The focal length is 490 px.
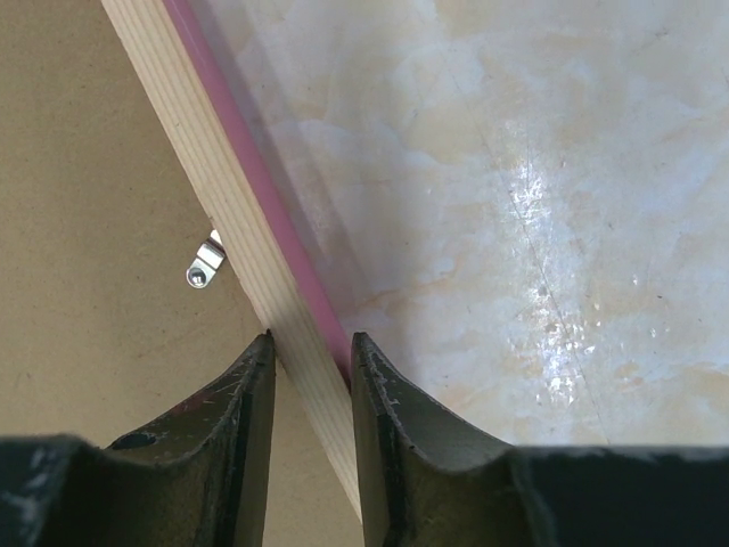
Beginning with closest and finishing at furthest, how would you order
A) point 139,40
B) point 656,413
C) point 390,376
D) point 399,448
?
point 399,448 → point 390,376 → point 139,40 → point 656,413

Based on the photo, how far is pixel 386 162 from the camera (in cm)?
14.6

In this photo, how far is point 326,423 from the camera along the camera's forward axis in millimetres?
151

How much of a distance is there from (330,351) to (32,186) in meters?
0.12

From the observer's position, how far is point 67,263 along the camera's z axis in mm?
166

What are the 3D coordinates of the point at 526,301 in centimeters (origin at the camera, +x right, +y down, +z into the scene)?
(4.8, 0.8, 15.1)

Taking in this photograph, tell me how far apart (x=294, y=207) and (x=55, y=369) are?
0.376 ft

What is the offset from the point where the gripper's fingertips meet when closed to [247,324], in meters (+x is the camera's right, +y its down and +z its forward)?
(-0.024, -0.004, 0.016)

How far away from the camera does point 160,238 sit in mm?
160

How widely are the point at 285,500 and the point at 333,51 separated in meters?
0.15

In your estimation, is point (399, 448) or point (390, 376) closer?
point (399, 448)

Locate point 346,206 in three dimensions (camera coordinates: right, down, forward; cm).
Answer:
(-0.6, -2.0, 15.0)

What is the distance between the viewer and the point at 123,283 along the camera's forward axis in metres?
0.17

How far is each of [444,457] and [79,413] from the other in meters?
0.17

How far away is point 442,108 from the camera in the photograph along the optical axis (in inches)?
5.53

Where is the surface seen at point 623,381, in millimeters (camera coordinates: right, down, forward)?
(78, 32, 153)

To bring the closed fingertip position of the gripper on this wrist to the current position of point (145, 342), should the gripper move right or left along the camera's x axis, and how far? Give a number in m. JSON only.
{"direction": "left", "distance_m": 0.063}

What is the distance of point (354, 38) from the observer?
0.14m

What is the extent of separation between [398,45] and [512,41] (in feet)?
0.10

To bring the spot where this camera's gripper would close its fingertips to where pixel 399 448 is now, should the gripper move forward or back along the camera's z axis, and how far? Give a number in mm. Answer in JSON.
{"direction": "back", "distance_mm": 78}

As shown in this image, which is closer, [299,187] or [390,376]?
[390,376]

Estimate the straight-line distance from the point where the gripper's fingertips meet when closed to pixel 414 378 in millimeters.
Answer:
36

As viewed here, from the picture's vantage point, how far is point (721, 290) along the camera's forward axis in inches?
5.68

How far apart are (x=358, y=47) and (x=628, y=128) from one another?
77mm

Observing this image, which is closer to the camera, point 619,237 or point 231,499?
point 231,499

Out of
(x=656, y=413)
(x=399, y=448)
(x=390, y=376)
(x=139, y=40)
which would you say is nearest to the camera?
(x=399, y=448)

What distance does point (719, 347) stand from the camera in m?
0.15
